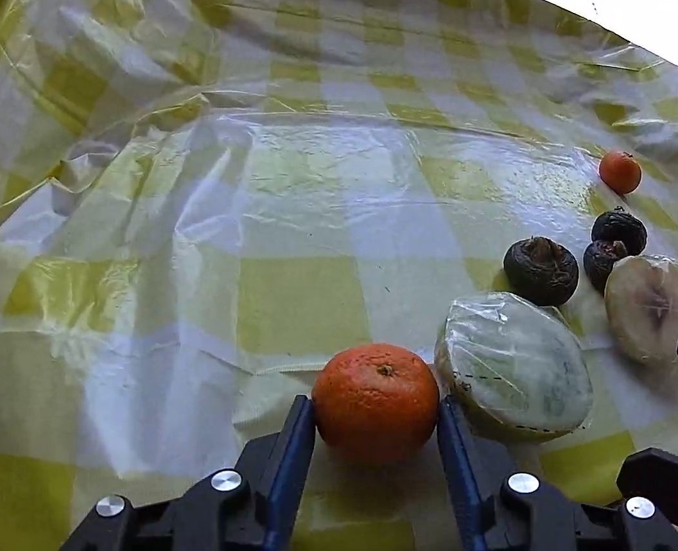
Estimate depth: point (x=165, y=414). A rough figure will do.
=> 4 in.
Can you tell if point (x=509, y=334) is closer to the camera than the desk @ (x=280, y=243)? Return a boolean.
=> True
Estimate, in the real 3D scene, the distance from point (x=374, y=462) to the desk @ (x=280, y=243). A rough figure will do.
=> 5 in.
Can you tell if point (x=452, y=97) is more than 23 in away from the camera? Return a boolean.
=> False
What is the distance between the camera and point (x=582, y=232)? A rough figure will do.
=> 10 in.
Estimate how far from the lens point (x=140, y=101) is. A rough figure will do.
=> 12 in.
